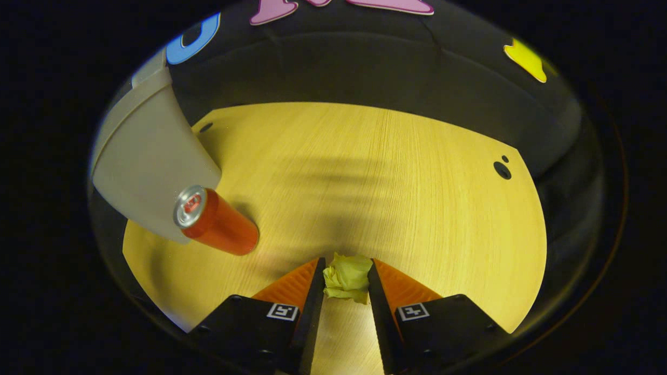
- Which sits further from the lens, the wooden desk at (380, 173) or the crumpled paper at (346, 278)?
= wooden desk
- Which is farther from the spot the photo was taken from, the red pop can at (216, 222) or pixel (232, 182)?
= pixel (232, 182)
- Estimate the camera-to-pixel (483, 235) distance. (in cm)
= 16.6
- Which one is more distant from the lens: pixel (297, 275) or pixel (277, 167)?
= pixel (277, 167)
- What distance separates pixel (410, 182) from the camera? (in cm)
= 22.8
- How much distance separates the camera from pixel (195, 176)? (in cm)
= 19.4
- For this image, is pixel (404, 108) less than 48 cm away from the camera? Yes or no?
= yes
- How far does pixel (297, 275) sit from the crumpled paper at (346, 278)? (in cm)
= 3.8
